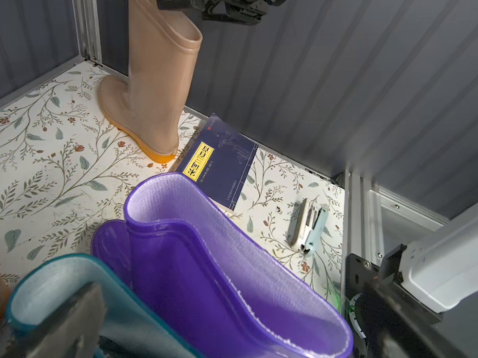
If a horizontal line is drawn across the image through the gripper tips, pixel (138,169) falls above it.
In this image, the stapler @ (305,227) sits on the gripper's right.
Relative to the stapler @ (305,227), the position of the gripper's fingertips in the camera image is lower.
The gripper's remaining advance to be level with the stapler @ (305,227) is 12 in.
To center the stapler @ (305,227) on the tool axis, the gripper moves 6 in right and 11 in down.
